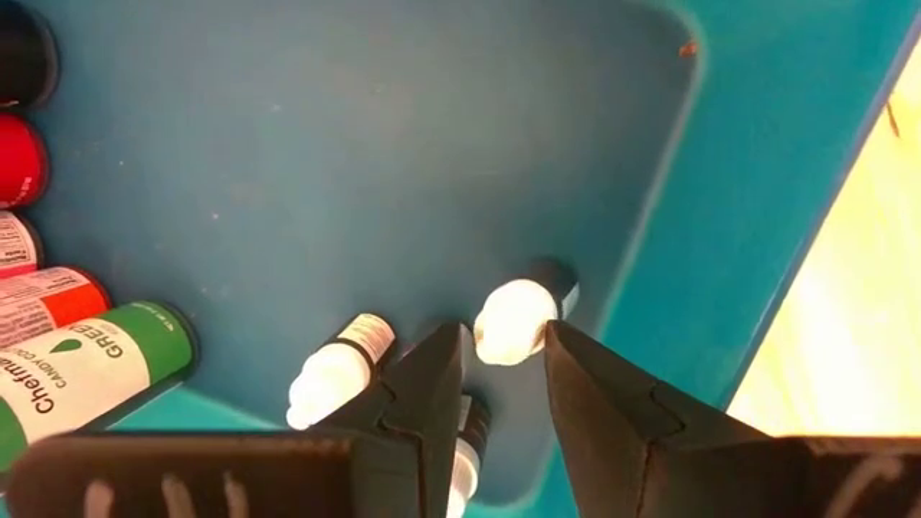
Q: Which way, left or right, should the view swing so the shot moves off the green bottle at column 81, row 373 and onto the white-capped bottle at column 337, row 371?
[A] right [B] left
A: A
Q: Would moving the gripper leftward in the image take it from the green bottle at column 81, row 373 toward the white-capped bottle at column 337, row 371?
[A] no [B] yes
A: A
